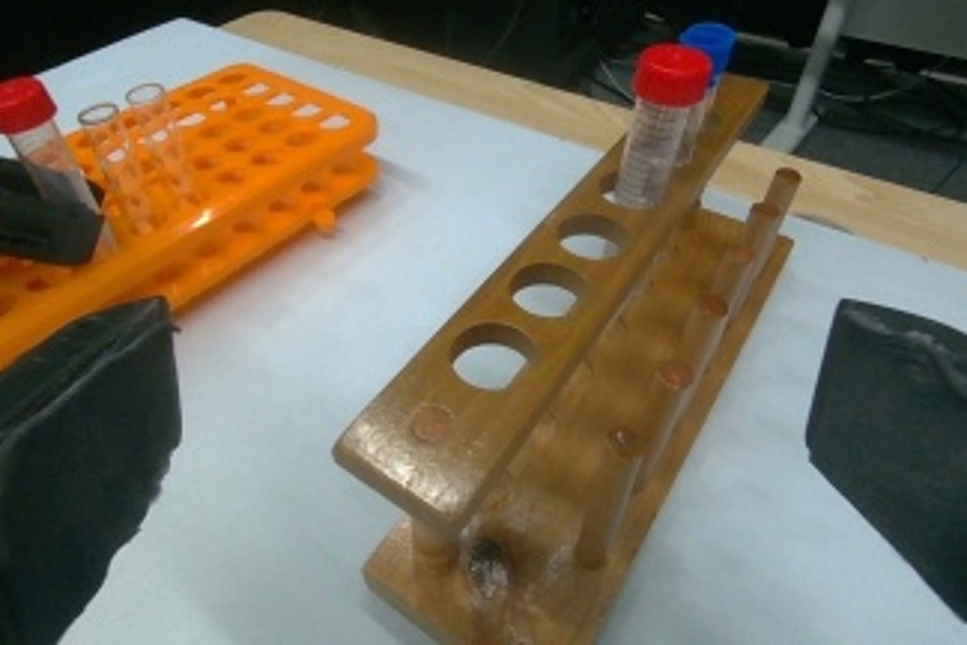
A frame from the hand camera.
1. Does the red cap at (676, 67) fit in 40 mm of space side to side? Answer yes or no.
Yes
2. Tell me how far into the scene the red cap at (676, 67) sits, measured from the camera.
18.5 cm
